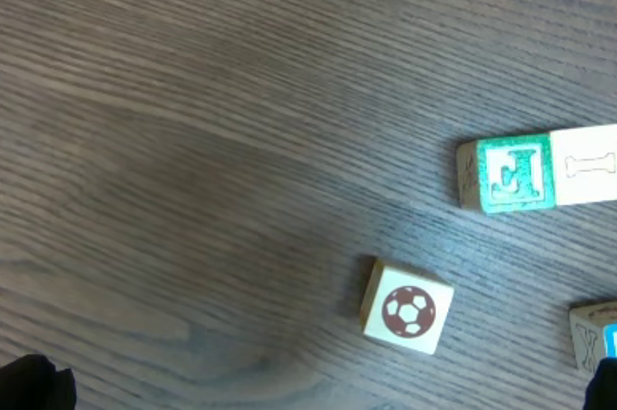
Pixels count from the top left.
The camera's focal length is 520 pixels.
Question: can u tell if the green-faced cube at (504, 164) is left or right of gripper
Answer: Right.

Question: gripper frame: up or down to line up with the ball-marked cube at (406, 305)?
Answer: Down.

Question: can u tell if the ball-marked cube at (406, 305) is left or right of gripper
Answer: Right.

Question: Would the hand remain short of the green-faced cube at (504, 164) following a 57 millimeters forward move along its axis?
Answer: Yes.

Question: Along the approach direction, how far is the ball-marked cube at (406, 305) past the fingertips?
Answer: 10.1 centimeters.

